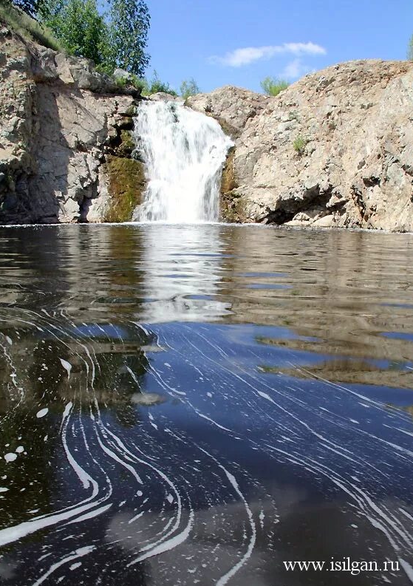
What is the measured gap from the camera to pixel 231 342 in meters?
2.74

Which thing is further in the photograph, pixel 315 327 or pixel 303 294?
pixel 303 294

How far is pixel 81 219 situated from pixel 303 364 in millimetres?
19730

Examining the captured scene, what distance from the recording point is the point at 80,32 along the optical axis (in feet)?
125

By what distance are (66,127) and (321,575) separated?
22.8m

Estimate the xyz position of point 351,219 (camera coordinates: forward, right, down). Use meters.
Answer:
(19.28, 5.59, -2.82)

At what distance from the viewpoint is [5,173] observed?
55.7 ft

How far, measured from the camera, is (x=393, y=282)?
5.08 meters

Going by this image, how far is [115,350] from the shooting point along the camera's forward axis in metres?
2.55

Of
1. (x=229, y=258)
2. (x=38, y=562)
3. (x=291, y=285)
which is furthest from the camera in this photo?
(x=229, y=258)

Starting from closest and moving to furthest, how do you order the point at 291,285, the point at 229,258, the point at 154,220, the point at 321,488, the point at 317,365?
the point at 321,488 → the point at 317,365 → the point at 291,285 → the point at 229,258 → the point at 154,220

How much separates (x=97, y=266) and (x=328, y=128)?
720 inches

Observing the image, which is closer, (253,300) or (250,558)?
(250,558)

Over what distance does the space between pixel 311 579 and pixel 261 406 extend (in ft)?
2.98

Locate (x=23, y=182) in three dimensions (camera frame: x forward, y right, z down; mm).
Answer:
(18254, -6700, -4052)

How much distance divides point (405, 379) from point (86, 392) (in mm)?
1352

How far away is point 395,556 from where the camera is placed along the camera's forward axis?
3.40ft

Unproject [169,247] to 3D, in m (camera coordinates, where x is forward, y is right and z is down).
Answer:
(9.34, -0.69, -0.86)

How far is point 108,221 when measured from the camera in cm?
2118

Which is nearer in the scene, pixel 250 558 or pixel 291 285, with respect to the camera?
pixel 250 558

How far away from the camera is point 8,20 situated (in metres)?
21.2

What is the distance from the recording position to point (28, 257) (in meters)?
7.12

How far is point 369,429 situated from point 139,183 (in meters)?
21.3
